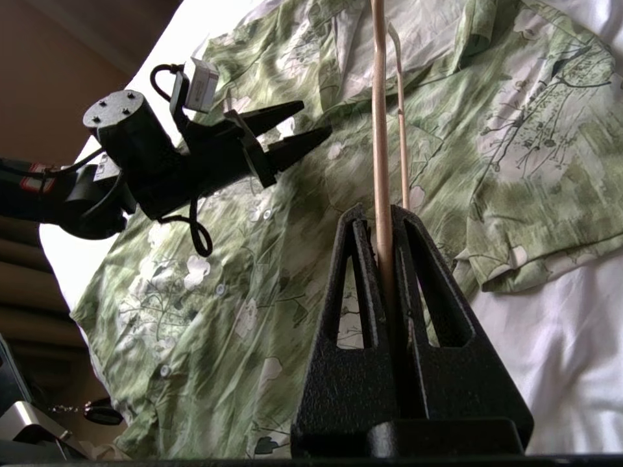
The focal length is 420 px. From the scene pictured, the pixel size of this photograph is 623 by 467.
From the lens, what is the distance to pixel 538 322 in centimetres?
29.6

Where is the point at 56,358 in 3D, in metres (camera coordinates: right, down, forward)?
(-0.861, 0.423, 1.482)

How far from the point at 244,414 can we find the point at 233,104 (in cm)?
42.7

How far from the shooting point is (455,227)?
14.07 inches

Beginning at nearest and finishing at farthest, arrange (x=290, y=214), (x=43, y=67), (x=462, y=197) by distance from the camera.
(x=462, y=197) → (x=290, y=214) → (x=43, y=67)

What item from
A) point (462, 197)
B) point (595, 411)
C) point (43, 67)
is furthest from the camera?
point (43, 67)

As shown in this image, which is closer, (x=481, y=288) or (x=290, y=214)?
(x=481, y=288)

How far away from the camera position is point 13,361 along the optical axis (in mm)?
691

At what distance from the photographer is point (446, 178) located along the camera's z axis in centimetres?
38.2

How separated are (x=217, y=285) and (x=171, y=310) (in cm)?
8.2

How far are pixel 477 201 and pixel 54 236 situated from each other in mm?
763

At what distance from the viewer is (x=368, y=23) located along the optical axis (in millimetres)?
526

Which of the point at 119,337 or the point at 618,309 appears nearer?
the point at 618,309

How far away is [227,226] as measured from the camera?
0.54 meters

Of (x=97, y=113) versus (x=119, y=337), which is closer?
(x=97, y=113)

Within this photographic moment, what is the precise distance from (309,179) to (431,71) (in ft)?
0.58

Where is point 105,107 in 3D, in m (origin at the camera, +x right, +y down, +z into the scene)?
(-0.189, -0.116, 0.402)

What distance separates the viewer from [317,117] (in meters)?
0.51

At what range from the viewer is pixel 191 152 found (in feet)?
1.40

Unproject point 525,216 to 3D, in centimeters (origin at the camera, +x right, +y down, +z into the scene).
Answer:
(17.4, -1.4, 32.4)

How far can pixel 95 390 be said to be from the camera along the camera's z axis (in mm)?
1481

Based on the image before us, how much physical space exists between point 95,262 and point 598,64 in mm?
704

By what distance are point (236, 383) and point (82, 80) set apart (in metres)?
1.39
